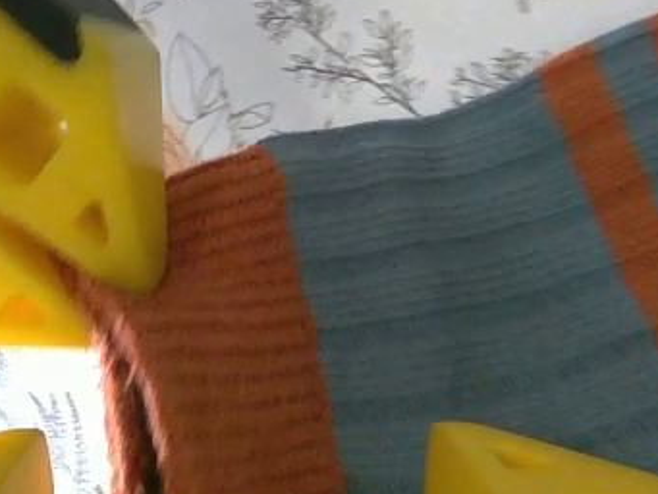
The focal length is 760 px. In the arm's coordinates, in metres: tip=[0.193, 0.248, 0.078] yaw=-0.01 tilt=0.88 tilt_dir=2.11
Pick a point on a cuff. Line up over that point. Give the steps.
Cuff: at (224, 330)
Spot straight below the gripper: (286, 454)
Offset right in the picture ~ -0.007 m
Offset up in the picture ~ 0.016 m
Picture right, in the arm's axes = (cos(yaw), sin(yaw)) = (cos(-0.01), sin(-0.01)) = (1.000, -0.010)
Picture up, in the arm's axes = (-sin(yaw), cos(yaw)) = (0.010, 1.000)
Move = offset right * picture right + offset up * picture up = -0.007 * (1.000, -0.010) + 0.016 * (0.010, 1.000) = (-0.007, 0.016) m
New position = tip + move = (0.193, 0.248) + (-0.007, 0.016) = (0.186, 0.264) m
Length of the move = sqrt((-0.007)**2 + 0.016**2) = 0.017 m
Lined up before moving (within 0.02 m)? 0.017 < 0.02, so yes
